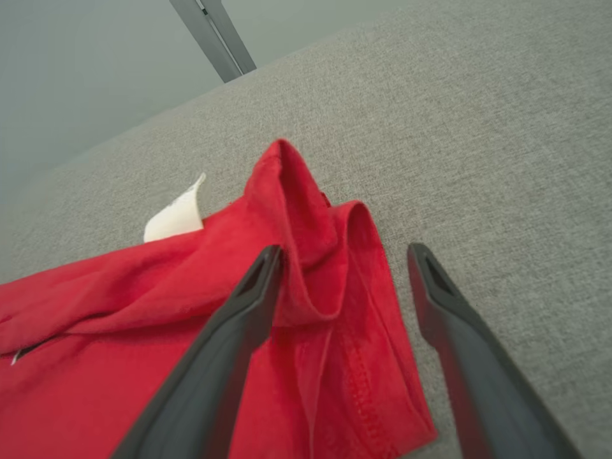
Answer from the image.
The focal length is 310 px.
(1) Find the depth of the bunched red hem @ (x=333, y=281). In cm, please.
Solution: 12.7 centimeters.
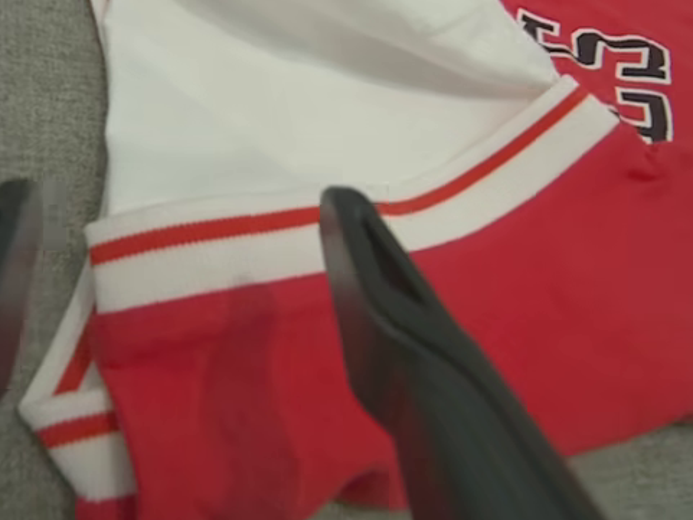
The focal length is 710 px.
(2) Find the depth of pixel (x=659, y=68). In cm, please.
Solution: 25.8 centimeters.
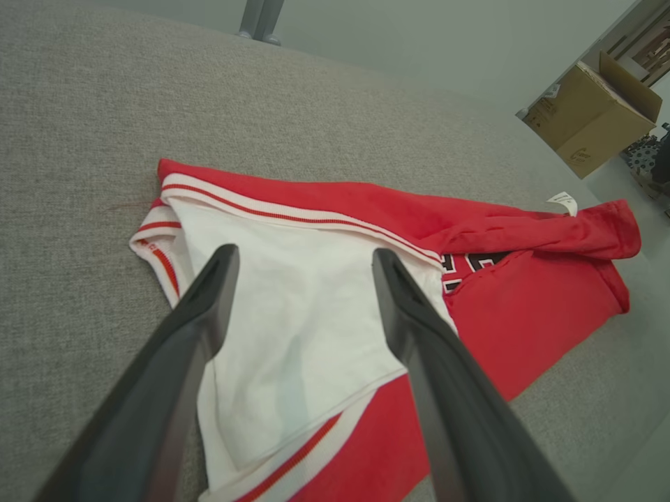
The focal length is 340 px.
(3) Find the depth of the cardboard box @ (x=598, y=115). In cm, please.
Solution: 99.5 centimeters.
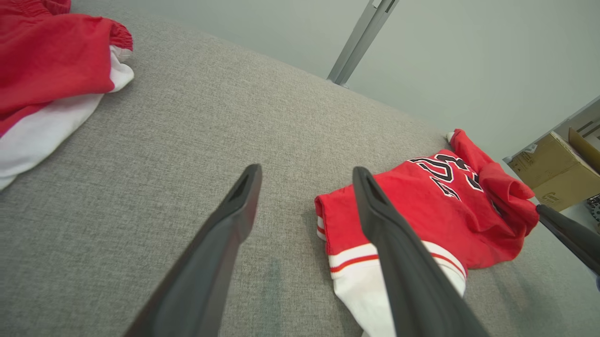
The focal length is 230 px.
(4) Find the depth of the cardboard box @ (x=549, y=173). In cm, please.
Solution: 86.8 centimeters.
